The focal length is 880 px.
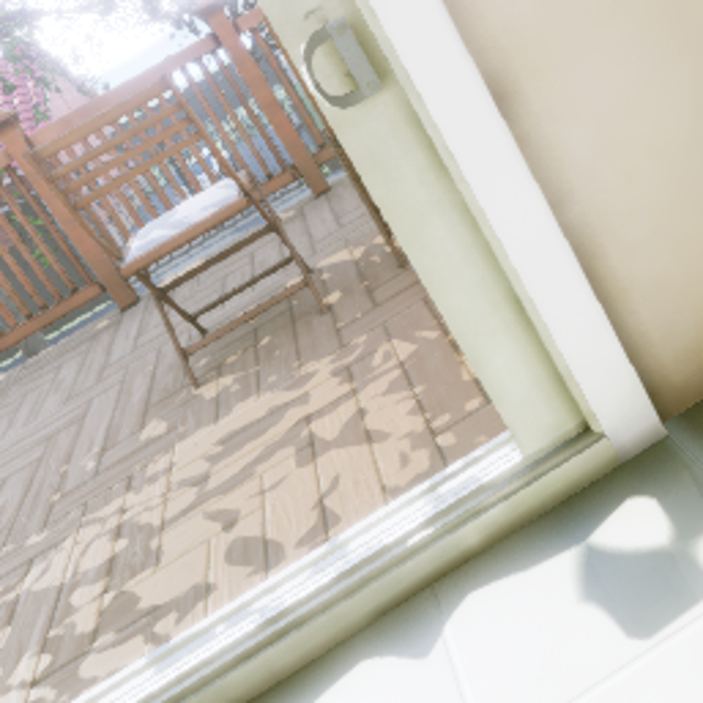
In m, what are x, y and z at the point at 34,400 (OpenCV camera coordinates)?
(-1.33, 0.16, 3.98)

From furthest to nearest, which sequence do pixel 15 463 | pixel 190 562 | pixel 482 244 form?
pixel 15 463 → pixel 190 562 → pixel 482 244

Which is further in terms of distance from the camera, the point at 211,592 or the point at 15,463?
the point at 15,463

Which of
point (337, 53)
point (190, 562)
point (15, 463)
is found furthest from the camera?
point (15, 463)

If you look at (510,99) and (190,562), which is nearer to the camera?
(510,99)

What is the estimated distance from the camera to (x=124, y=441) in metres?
3.01

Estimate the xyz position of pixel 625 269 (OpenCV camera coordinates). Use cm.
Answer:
(48, -15, 149)

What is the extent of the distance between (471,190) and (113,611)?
4.43 ft

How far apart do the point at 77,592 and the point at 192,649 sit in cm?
68

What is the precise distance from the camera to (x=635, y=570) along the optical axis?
1.40m

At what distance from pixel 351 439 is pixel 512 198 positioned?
0.97 m

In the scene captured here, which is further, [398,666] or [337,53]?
[398,666]

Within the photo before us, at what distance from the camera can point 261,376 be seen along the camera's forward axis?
2844 millimetres

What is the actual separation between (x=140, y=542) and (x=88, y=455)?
0.79 meters

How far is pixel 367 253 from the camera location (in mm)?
3267

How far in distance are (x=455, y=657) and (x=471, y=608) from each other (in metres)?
0.09

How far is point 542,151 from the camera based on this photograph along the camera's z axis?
1395mm

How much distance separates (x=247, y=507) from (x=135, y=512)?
0.46 m

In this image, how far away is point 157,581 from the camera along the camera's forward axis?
7.15ft

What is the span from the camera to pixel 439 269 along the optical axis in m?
1.45

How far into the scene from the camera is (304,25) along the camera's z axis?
1.27m

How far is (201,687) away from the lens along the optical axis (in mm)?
1669

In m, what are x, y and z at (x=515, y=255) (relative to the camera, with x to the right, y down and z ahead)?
(0.27, -0.16, 1.42)
